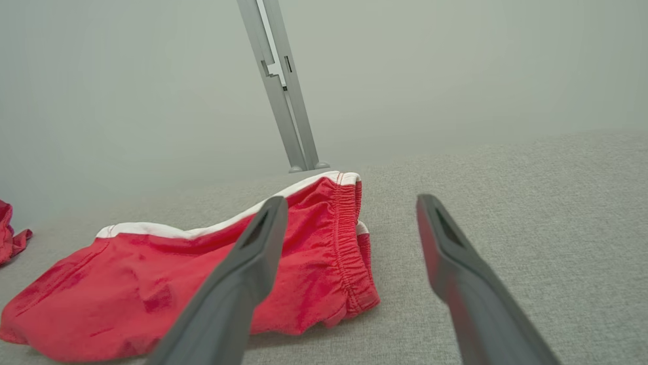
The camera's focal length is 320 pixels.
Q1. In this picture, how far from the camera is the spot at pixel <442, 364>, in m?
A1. Roughly 0.194 m.

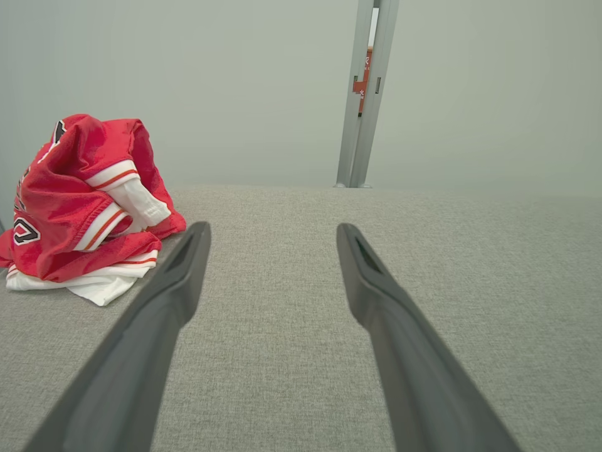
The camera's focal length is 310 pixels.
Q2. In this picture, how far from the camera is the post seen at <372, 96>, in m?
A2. Roughly 0.720 m.

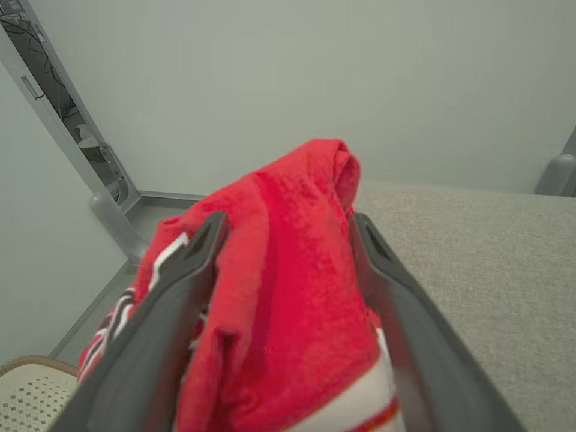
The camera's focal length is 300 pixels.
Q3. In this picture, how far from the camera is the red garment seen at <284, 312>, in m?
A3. Roughly 0.084 m.

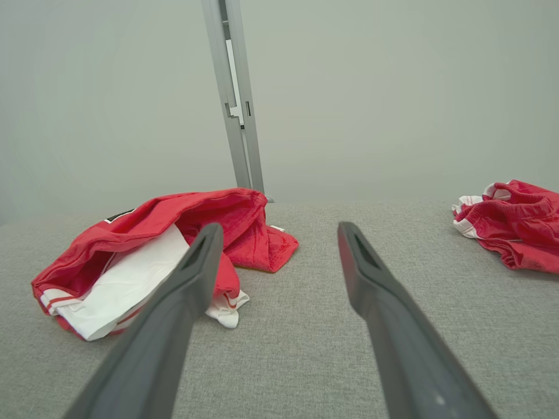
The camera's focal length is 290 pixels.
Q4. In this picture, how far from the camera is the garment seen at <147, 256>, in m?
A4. Roughly 0.270 m.

